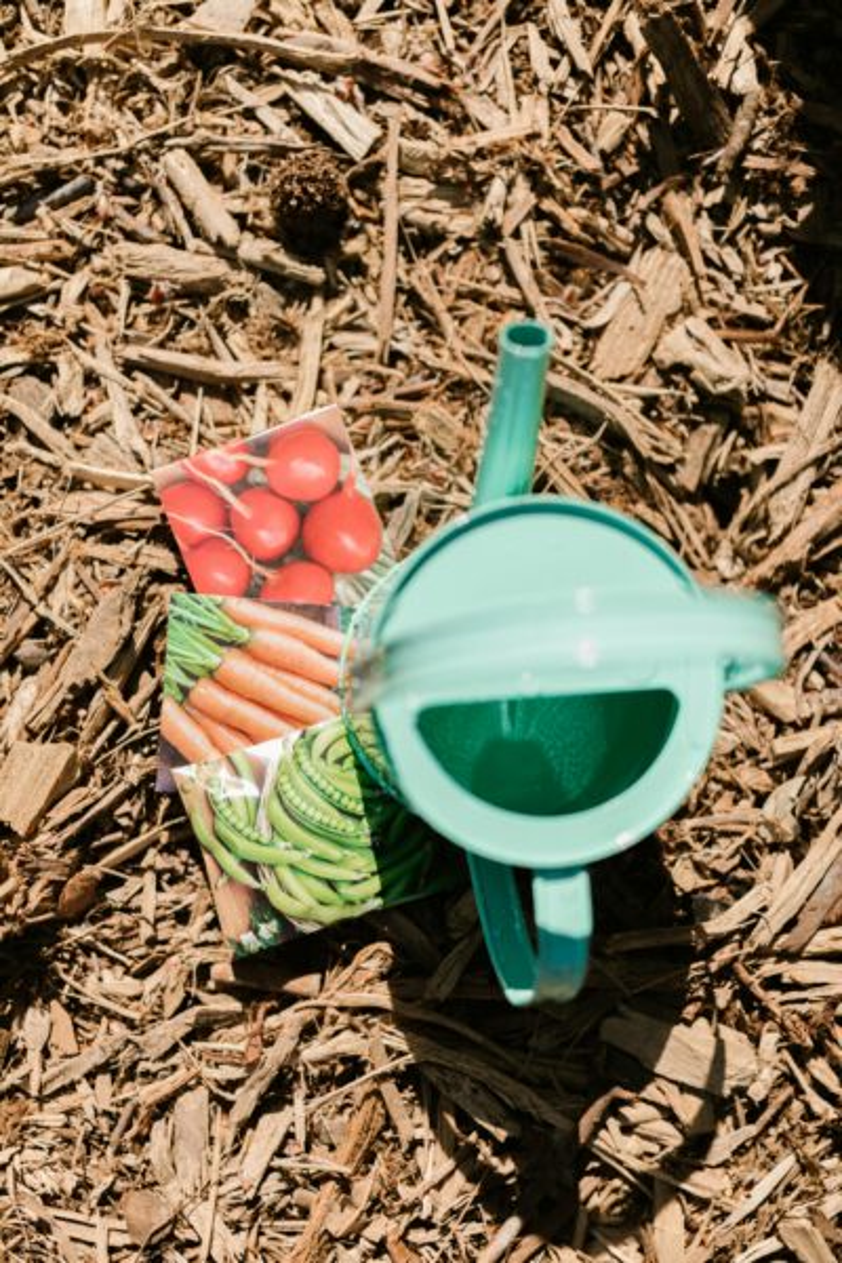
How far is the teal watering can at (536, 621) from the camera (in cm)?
64.9
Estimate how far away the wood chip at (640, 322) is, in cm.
82.8
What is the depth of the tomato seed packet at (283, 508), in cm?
80.2
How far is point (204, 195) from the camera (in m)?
0.829
